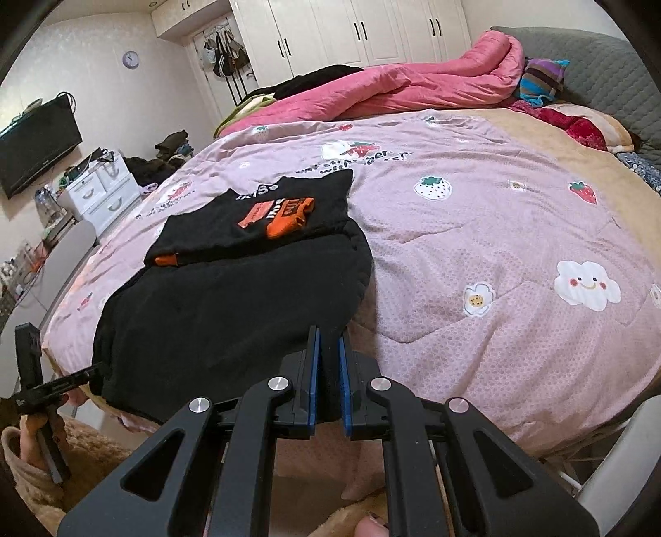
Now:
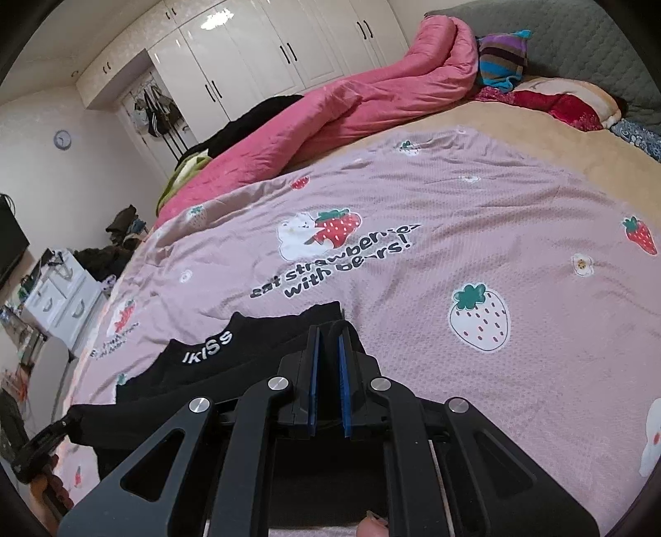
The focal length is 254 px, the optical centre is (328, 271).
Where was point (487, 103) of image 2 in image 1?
[516, 112]
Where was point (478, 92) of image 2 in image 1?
[513, 102]
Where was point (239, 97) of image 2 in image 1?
[307, 59]
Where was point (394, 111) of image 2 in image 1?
[433, 97]
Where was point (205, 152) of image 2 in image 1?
[271, 94]
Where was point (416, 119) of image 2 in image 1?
[449, 109]
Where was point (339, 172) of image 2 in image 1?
[376, 125]
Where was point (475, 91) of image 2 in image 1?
[511, 101]
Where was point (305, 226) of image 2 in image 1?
[343, 146]
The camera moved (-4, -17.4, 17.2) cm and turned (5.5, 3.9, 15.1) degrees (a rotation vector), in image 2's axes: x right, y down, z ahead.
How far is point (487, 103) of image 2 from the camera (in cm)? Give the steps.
Match in image 1: (516, 112)
Lens distortion: too large to triangulate
Depth ≈ 69.8 cm
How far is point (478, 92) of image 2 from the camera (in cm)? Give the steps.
Match in image 1: (513, 102)
Lens distortion: too large to triangulate
Depth ≈ 75.6 cm
